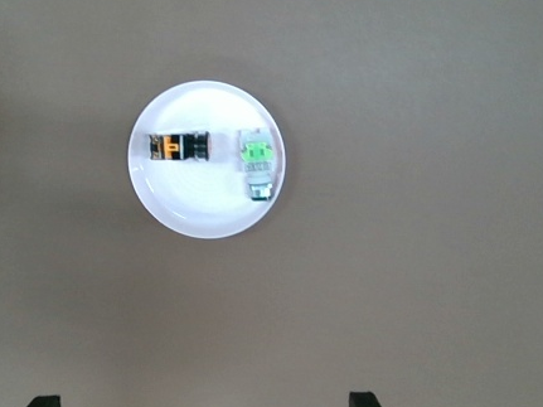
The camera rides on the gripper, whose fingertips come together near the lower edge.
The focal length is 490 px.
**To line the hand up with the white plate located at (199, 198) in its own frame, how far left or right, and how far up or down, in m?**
Left by 0.031 meters, up by 0.042 meters.

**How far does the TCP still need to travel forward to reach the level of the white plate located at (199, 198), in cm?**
43.9 centimeters.

